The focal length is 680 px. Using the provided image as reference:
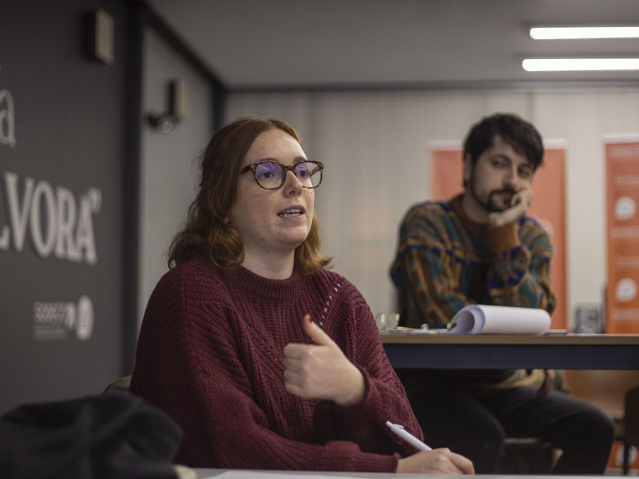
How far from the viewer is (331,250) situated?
618 centimetres

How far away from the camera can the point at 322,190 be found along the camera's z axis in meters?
6.37

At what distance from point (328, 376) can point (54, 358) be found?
2.97 meters

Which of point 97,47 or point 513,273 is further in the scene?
point 97,47

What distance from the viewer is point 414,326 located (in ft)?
8.20

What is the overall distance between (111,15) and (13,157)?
151cm

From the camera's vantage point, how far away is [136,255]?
457cm

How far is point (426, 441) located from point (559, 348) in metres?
0.57

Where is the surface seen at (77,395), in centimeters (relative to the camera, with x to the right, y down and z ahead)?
(-141, 91, 399)

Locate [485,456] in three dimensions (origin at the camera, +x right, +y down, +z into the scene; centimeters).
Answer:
(51, 67, 209)

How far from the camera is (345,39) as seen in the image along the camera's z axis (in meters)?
5.38

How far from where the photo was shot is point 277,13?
4.92 m

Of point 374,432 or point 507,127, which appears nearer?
point 374,432

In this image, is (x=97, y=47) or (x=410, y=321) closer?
(x=410, y=321)

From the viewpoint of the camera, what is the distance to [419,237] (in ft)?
8.09

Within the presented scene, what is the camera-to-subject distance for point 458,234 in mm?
2526

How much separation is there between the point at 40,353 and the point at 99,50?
178 centimetres

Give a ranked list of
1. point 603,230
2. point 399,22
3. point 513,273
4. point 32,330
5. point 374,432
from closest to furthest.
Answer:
point 374,432 → point 513,273 → point 32,330 → point 399,22 → point 603,230

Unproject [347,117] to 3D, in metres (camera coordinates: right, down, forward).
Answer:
(0.26, -1.15, 6.42)

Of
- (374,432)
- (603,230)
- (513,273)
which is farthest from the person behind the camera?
(603,230)

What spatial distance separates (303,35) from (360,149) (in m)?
1.38

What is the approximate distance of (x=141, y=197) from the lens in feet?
15.2

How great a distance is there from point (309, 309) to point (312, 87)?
5272mm
